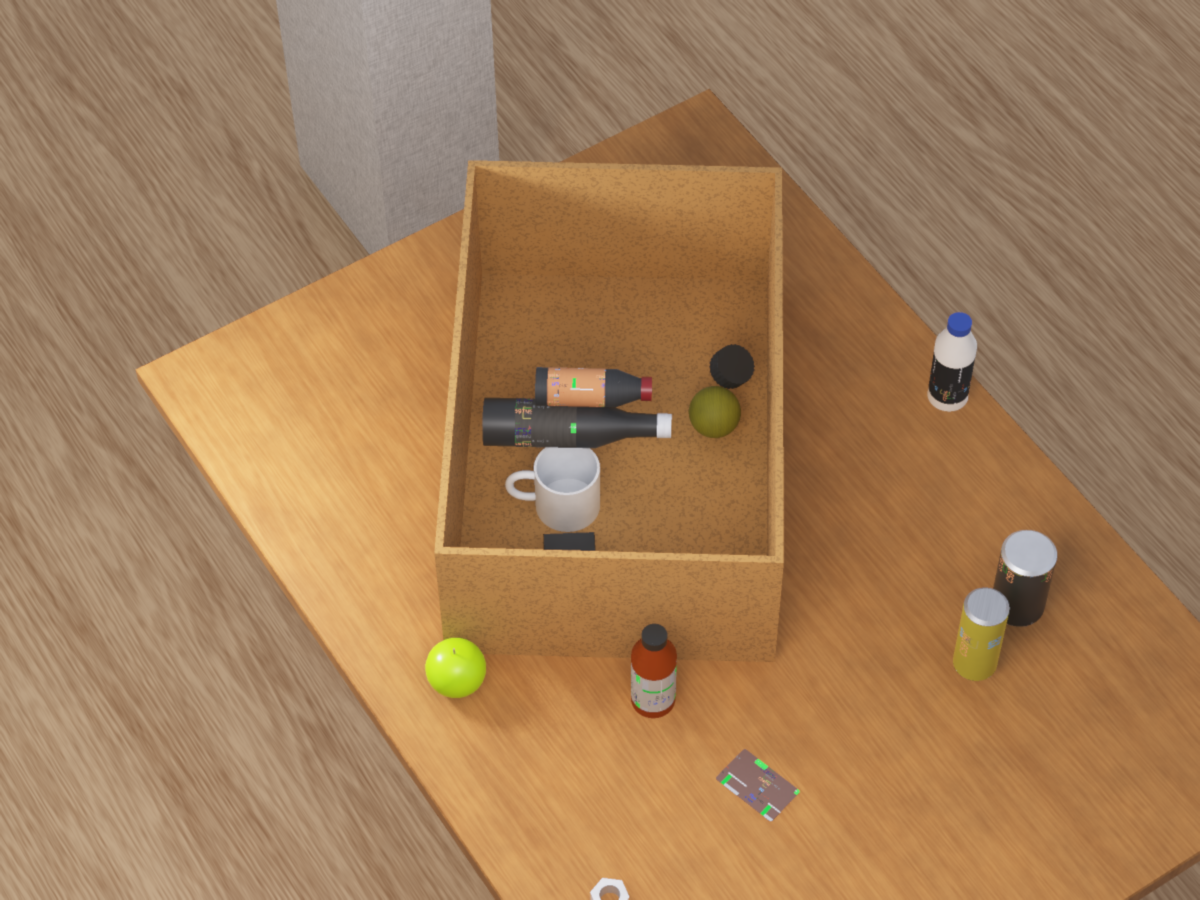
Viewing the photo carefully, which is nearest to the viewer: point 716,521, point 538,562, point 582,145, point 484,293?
point 538,562

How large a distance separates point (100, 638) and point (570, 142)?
1.284m

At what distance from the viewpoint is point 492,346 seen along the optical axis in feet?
11.501

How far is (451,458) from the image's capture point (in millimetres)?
3152

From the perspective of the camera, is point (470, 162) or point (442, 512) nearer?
point (442, 512)

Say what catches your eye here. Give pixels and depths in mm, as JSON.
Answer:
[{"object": "ball", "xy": [714, 412], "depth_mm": 3367}, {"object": "bottle", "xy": [564, 424], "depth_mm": 3265}]

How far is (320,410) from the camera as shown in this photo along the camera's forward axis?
3450mm

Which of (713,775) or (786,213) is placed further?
(786,213)

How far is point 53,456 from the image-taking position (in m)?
4.444

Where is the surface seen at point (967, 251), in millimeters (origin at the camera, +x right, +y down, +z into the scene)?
(646, -349, 4688)

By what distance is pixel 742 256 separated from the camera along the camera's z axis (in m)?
3.528

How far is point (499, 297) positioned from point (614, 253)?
165 millimetres

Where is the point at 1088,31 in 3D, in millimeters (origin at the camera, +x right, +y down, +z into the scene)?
(915, -784, 4996)

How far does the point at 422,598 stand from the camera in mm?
3283

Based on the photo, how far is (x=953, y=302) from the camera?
15.164 ft

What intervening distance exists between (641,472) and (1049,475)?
20.37 inches

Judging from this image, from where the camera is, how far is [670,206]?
11.321 ft

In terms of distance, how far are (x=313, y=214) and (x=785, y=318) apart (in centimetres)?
145.1
